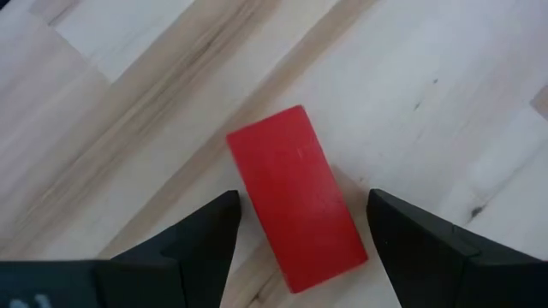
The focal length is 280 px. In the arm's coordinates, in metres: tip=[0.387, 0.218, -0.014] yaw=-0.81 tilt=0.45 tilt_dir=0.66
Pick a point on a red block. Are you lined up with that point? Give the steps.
Red block: at (298, 198)
Where the gripper would land: (304, 203)
Gap right in the image ≈ -0.006 m
Gap up in the image ≈ 0.003 m
Image right, in the arm's axes = (cos(yaw), sin(yaw)) = (cos(-0.81), sin(-0.81)) = (0.689, -0.724)
Image up, in the arm's axes = (-sin(yaw), cos(yaw)) = (0.724, 0.689)
Move = gap right × image right + gap up × image up = -0.006 × (0.689, -0.724) + 0.003 × (0.724, 0.689) = (-0.002, 0.006) m
Goal = tip + move = (0.387, 0.218) + (-0.002, 0.006) = (0.385, 0.224) m
Distance to move = √((-0.002)² + 0.006²) = 0.006 m
Lined up (within 0.02 m)? 0.006 < 0.02, so yes
